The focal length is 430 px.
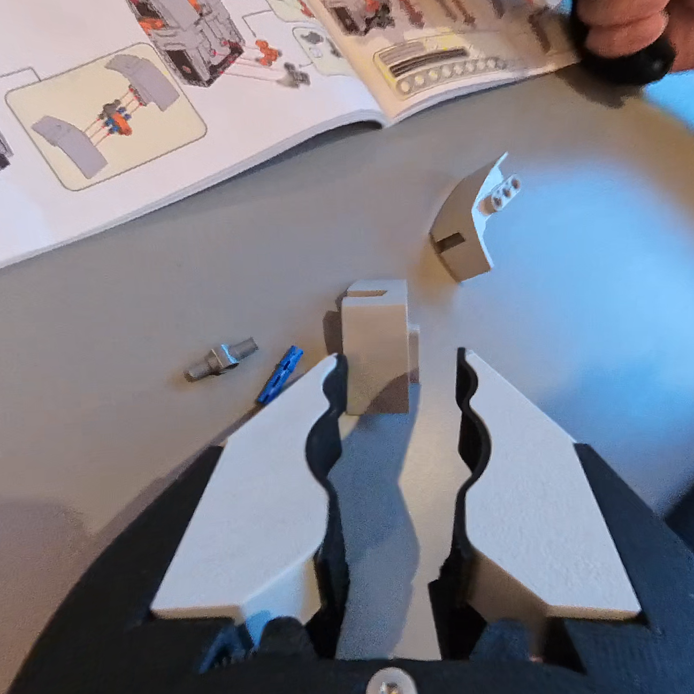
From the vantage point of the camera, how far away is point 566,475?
77 millimetres

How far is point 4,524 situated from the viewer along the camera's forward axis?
0.13 m

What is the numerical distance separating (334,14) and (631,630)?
0.25 meters

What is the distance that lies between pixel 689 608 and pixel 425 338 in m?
0.13

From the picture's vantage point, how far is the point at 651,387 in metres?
0.20

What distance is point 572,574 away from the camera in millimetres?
59

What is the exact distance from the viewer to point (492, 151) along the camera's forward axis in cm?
22.0

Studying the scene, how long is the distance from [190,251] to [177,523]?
0.12 m

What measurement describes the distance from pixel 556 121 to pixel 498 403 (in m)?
0.21

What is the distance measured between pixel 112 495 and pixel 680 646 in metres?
0.15

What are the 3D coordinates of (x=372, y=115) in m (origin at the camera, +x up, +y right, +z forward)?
(0.096, 0.013, 0.196)

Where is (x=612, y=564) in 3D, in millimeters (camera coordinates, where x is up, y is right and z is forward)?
(-35, 42, 60)

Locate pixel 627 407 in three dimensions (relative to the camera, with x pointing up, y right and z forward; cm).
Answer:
(-3.0, 13.5, 18.8)

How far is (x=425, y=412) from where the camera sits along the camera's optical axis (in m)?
0.17

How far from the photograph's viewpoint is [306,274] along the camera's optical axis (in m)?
0.18

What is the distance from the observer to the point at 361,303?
0.513 feet

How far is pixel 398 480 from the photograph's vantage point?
6.20 inches
